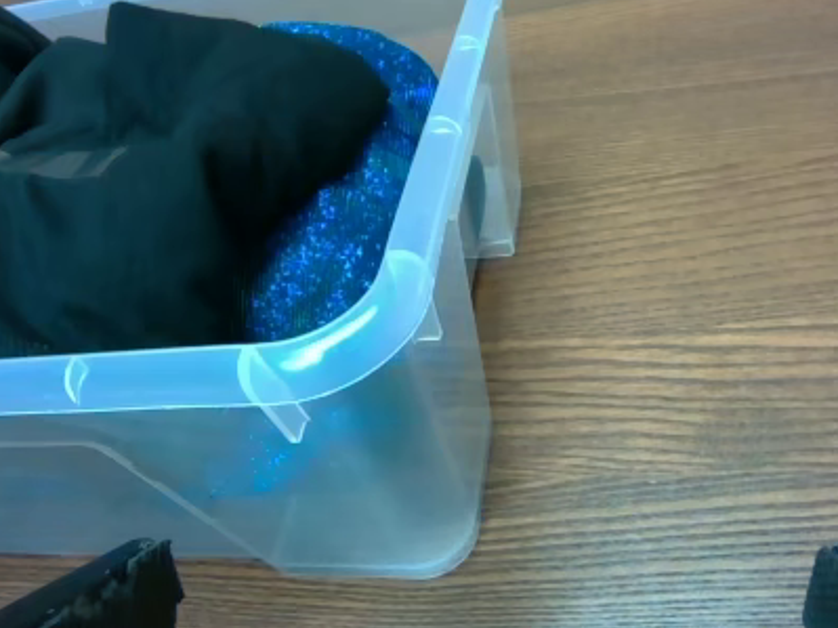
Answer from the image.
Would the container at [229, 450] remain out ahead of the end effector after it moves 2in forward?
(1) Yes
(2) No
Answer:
1
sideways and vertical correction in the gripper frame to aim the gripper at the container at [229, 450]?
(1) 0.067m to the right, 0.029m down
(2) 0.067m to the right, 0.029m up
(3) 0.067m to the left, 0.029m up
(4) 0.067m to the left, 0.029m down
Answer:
4
